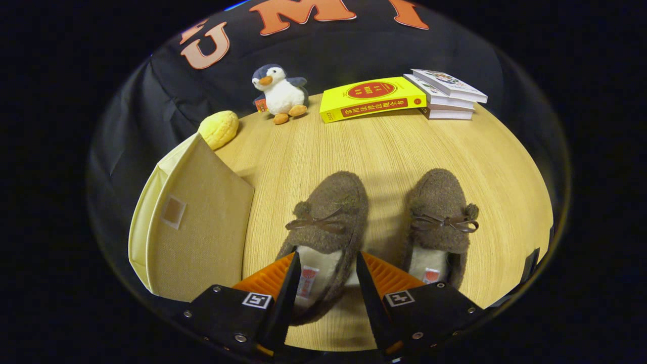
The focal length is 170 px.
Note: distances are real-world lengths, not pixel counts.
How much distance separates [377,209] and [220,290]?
0.738 feet

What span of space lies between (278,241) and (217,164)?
0.576 ft

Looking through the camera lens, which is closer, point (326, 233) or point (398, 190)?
point (326, 233)

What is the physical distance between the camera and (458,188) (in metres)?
0.157

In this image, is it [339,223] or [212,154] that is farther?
[212,154]

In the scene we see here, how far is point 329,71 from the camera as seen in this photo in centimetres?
49.1

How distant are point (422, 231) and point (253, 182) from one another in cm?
33.9

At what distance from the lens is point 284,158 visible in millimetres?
361

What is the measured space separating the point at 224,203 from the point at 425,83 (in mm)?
598

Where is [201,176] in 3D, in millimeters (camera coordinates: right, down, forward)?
(-179, -19, 184)

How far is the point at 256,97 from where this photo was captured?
643 mm

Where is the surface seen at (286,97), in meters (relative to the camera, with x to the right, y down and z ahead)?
(-0.119, -0.304, 0.403)

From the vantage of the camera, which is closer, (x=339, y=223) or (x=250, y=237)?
(x=339, y=223)

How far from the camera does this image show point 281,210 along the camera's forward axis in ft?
0.919

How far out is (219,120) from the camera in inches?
17.10

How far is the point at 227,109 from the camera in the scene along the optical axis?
71.1 centimetres

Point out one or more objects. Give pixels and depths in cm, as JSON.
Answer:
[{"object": "thick yellow book", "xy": [371, 99], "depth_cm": 33.0}, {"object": "round wooden table", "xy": [384, 152], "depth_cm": 29.7}, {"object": "storage box", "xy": [194, 222], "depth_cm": 15.8}, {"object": "yellow bun-shaped toy", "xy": [219, 128], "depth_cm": 44.2}, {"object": "plush penguin", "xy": [279, 93], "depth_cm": 39.4}]

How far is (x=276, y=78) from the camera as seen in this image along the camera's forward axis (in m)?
0.355
